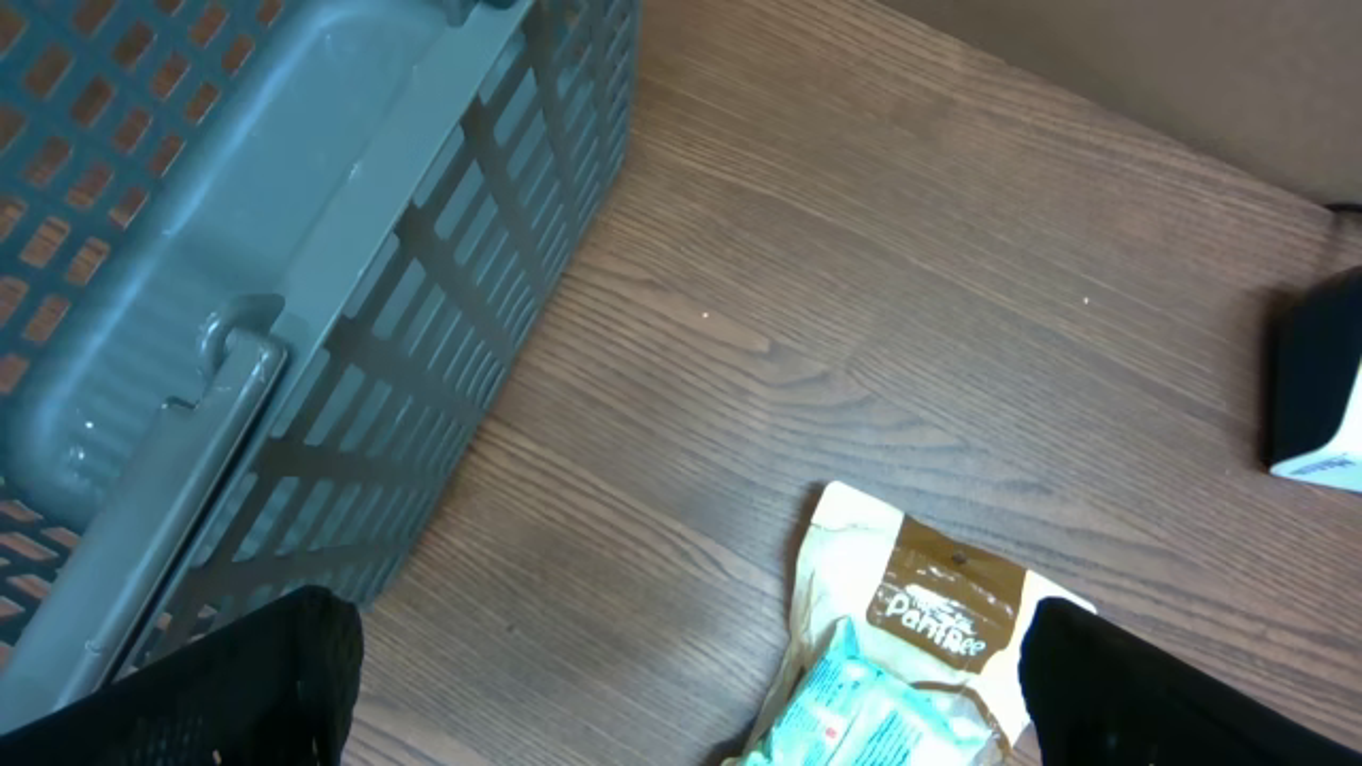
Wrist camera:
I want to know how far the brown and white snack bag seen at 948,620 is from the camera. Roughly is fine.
35 cm
